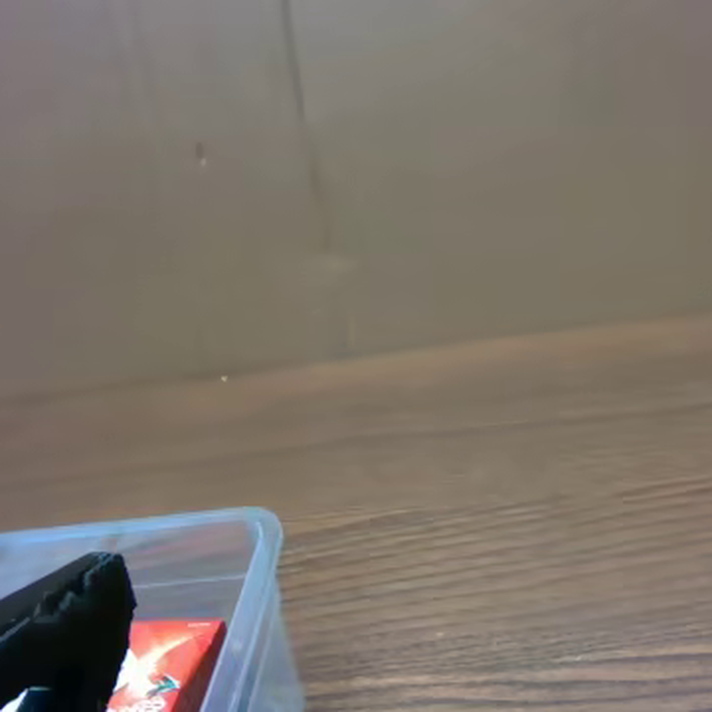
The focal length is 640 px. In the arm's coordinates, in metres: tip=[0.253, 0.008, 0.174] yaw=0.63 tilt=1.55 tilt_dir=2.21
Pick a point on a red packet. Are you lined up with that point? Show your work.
Red packet: at (173, 663)
Spot straight below the gripper: below the image
Error right in the image ~ -0.115 m
Error up in the image ~ 0.094 m
Image right, in the arm's axes = (cos(yaw), sin(yaw)) = (cos(0.63), sin(0.63)) = (0.808, 0.589)
Image up, in the arm's axes = (-sin(yaw), cos(yaw)) = (-0.589, 0.808)
Move = error right * image right + error up * image up = -0.115 * (0.808, 0.589) + 0.094 * (-0.589, 0.808) = (-0.148, 0.008) m
Target = tip + move = (0.253, 0.008) + (-0.148, 0.008) = (0.105, 0.016) m
Length of the move = sqrt((-0.148)**2 + 0.008**2) = 0.148 m
Lined up (within 0.02 m)? 0.148 >= 0.02, so no
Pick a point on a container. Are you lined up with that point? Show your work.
Container: at (260, 574)
Spot straight below the gripper: below the image
Error right in the image ~ -0.080 m
Error up in the image ~ 0.111 m
Image right, in the arm's axes = (cos(yaw), sin(yaw)) = (cos(0.63), sin(0.63)) = (0.808, 0.589)
Image up, in the arm's axes = (-sin(yaw), cos(yaw)) = (-0.589, 0.808)
Move = error right * image right + error up * image up = -0.080 * (0.808, 0.589) + 0.111 * (-0.589, 0.808) = (-0.130, 0.043) m
Target = tip + move = (0.253, 0.008) + (-0.130, 0.043) = (0.123, 0.051) m
Length of the move = sqrt((-0.130)**2 + 0.043**2) = 0.137 m
Lined up (within 0.02 m)? 0.137 >= 0.02, so no
